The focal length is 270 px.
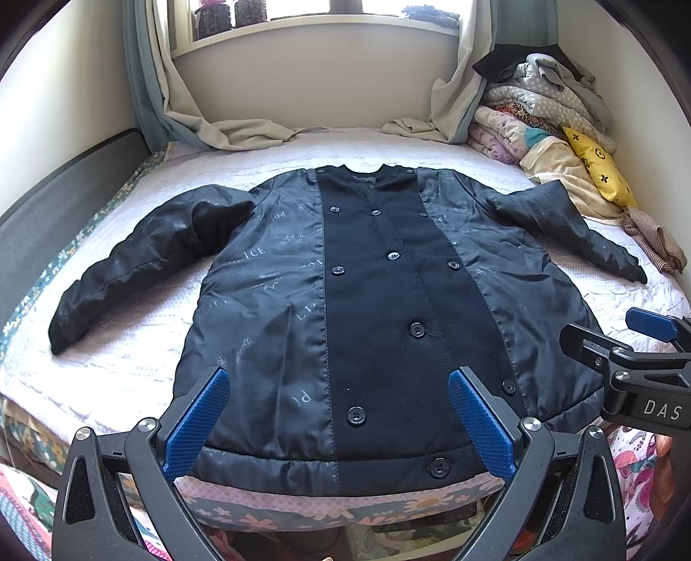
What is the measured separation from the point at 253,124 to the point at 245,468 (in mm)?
1072

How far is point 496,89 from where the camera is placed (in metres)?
0.632

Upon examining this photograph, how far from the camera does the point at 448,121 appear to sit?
32.06 inches

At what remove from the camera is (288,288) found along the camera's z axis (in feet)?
0.904

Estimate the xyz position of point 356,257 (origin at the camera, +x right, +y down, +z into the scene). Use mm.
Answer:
(22, -44, 328)

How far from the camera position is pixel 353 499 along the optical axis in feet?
0.489

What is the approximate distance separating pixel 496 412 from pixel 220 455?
0.186m

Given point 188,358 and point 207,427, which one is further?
point 188,358

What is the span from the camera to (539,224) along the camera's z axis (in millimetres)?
325

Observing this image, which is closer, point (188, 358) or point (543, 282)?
point (188, 358)

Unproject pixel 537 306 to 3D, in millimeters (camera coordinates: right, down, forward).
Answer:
(224, 15, 239)

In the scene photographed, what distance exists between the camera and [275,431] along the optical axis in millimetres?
179

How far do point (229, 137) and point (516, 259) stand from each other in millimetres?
999

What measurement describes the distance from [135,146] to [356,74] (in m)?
0.991

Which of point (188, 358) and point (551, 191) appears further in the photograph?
point (551, 191)

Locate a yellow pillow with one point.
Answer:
[598, 166]

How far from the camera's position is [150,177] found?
75.4cm

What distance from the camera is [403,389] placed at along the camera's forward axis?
0.662 feet
